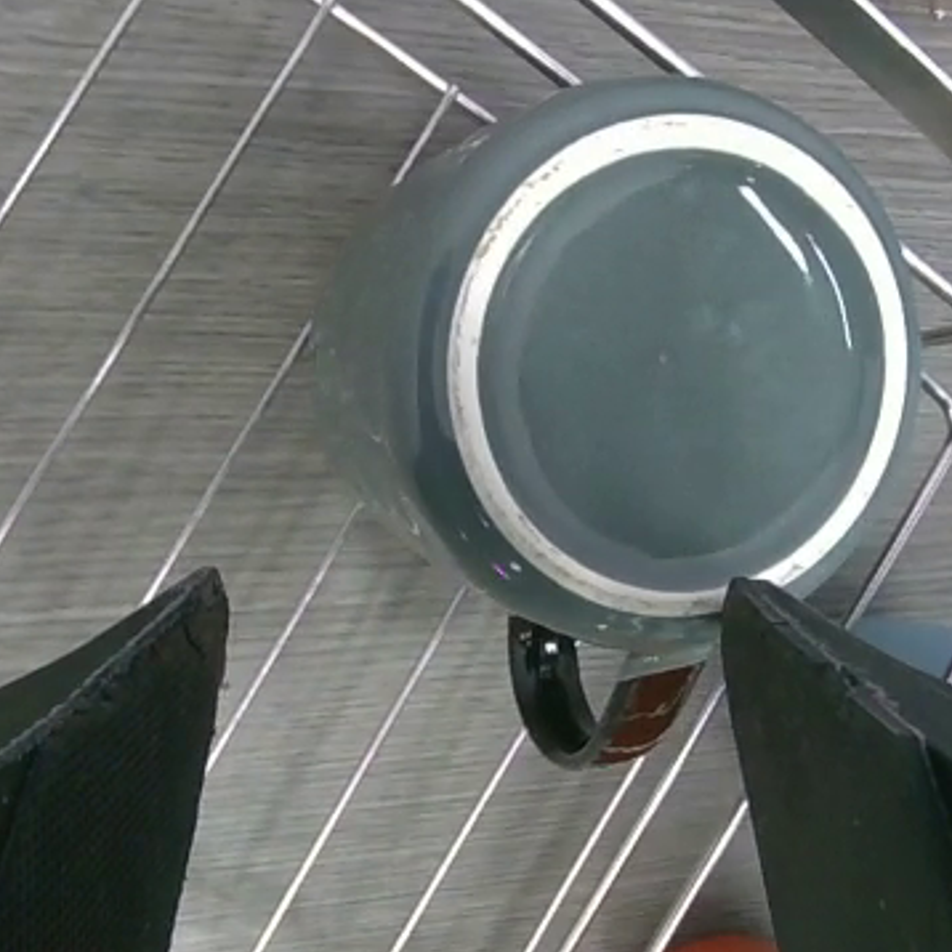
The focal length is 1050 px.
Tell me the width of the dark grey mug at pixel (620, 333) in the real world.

Roughly 0.083 meters.

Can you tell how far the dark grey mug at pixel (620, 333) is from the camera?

Roughly 0.144 meters.

